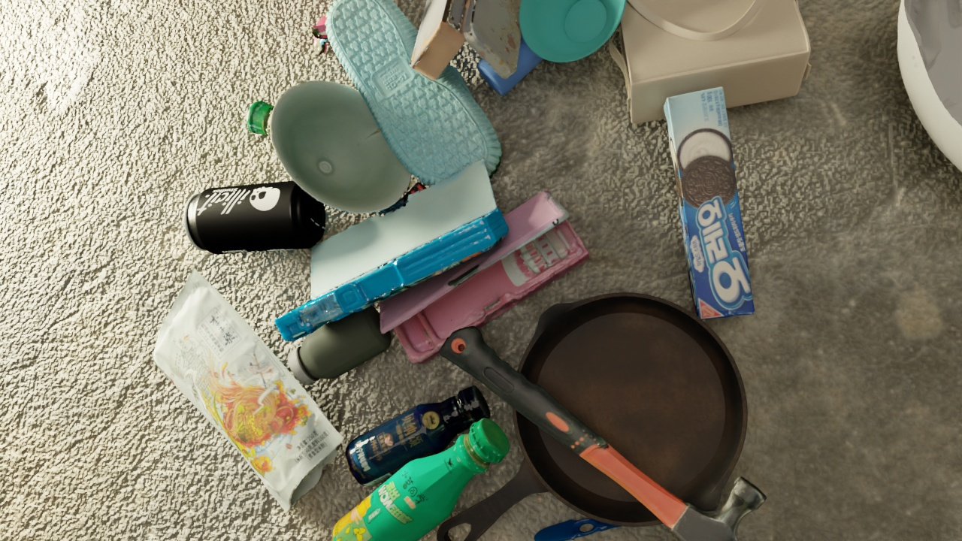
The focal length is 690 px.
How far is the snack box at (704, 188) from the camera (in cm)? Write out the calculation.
Endpoints: (692, 91), (726, 316)
Real size ≈ 22.9 cm
Size in the image = √((726 - 692)² + (316 - 91)²) = 228 px
Depth = focal length × real size / size in the image = 690 × 22.9 / 228 = 69.3 cm
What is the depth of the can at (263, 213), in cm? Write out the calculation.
Endpoints: (184, 221), (326, 213)
Real size ≈ 16.7 cm
Size in the image = √((326 - 184)² + (221 - 213)²) = 142 px
Depth = focal length × real size / size in the image = 690 × 16.7 / 142 = 81.1 cm
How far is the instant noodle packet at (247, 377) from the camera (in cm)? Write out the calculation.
Endpoints: (170, 307), (318, 477)
Real size ≈ 25.7 cm
Size in the image = √((318 - 170)² + (477 - 307)²) = 225 px
Depth = focal length × real size / size in the image = 690 × 25.7 / 225 = 78.8 cm
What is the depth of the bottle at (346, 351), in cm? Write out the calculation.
Endpoints: (290, 370), (379, 323)
Real size ≈ 11.4 cm
Size in the image = √((379 - 290)² + (370 - 323)²) = 101 px
Depth = focal length × real size / size in the image = 690 × 11.4 / 101 = 77.9 cm
